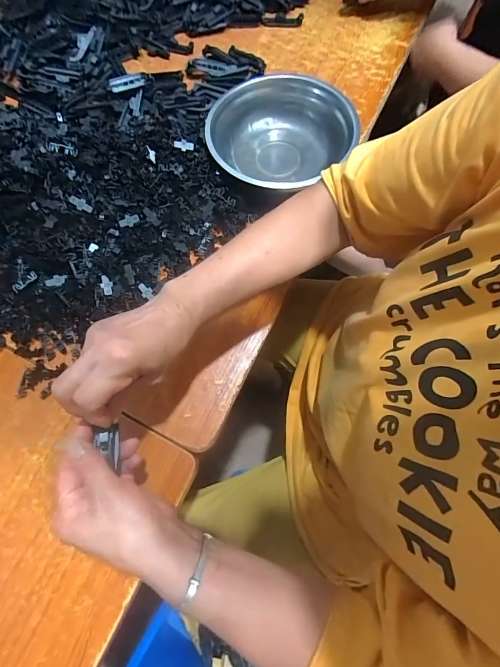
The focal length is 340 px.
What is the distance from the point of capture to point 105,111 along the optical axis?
1.660 feet

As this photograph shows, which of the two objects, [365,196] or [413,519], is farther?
[365,196]

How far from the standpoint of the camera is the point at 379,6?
2.005 ft

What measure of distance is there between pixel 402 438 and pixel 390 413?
0.084ft

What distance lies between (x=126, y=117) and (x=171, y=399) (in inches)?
17.87

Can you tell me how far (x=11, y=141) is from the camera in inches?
14.89

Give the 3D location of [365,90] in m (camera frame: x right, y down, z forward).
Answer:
(0.190, -0.409, 0.560)

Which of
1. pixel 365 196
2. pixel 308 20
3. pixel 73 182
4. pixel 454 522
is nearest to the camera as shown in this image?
pixel 454 522

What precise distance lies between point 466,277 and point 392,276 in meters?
0.089

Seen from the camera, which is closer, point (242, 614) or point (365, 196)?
point (242, 614)

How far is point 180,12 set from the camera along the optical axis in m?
0.579

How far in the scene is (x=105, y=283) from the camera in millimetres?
402

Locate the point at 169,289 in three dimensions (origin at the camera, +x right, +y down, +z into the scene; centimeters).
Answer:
(-7.8, -4.3, 31.5)

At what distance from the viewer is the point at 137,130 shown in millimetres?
453

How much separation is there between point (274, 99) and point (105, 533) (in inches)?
22.82

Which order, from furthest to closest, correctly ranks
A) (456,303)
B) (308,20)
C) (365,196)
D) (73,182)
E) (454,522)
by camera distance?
1. (308,20)
2. (73,182)
3. (365,196)
4. (456,303)
5. (454,522)

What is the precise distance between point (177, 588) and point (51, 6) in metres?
0.855

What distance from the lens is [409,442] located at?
276 mm

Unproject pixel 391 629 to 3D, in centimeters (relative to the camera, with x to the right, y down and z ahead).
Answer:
(10.4, 22.0, 27.2)

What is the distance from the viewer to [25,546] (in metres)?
0.358

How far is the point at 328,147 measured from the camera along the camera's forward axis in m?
0.494

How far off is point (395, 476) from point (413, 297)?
0.472 ft

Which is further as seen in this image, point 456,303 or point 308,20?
point 308,20
